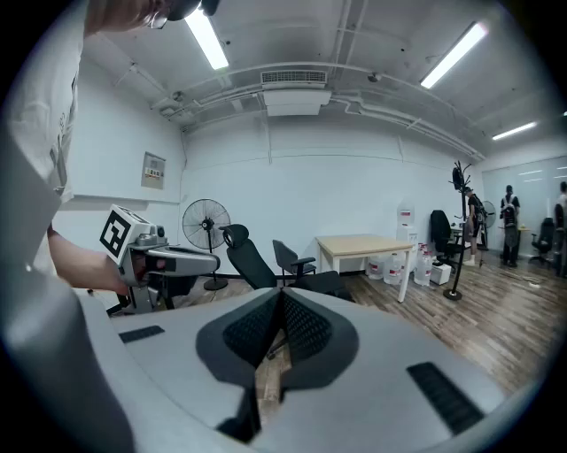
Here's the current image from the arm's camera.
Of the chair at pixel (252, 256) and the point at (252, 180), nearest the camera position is the chair at pixel (252, 256).
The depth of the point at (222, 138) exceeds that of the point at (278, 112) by 0.32 m.
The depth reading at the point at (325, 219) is 2.18 m.
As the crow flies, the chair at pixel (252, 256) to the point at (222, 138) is 2.42 m.
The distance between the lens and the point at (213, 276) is 2.08 m.
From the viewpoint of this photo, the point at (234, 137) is 2.19 m away.
